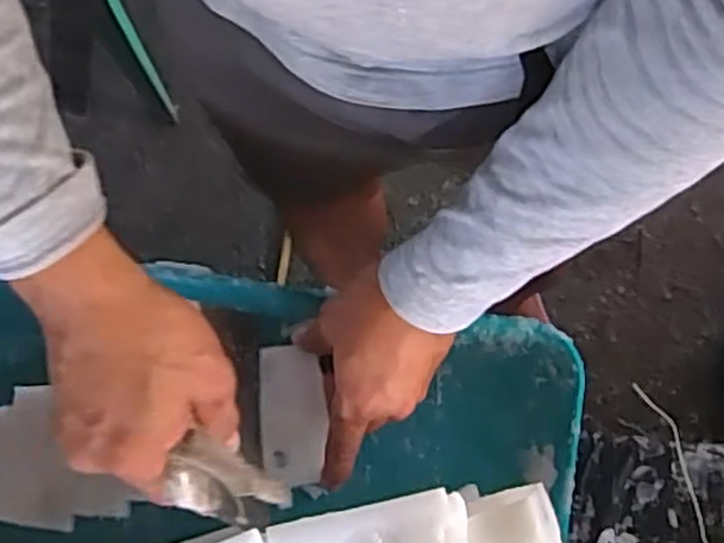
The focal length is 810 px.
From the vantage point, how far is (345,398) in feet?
1.55

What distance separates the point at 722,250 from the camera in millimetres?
1157

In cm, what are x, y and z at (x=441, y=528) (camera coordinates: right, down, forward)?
(4.7, 14.2, 44.1)

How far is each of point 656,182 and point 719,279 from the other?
890 millimetres

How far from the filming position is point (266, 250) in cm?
132.0

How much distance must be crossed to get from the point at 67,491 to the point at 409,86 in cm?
33.3

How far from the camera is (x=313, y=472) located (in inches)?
21.12

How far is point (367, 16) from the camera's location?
32.4 centimetres

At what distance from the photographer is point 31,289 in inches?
16.11

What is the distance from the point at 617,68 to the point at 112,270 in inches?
9.87

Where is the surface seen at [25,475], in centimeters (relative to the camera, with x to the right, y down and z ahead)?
(-20.5, 13.1, 55.7)

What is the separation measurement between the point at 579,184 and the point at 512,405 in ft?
0.67

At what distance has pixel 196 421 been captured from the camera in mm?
436

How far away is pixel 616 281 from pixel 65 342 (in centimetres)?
93.2

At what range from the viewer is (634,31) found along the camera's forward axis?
33.9 cm

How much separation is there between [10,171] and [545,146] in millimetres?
235

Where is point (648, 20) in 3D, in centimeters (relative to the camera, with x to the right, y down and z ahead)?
(12.2, -10.6, 33.2)

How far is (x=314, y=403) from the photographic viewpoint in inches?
21.53
